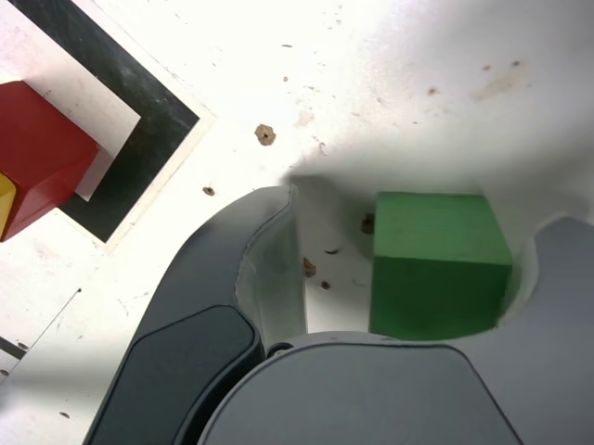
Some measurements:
Question: Report the depth value at the matte green cube at (441,269). Tell me briefly.
Answer: From the viewpoint of this photo, the matte green cube at (441,269) is 0.107 meters away.

Question: Can you tell how far the spot at (236,68) is from the camera? Tell me briefly.
Answer: The range from the camera to the spot at (236,68) is 0.127 meters.

Question: the spot at (580,29) further than 0.23 meters from cam
Yes or no?
Answer: no

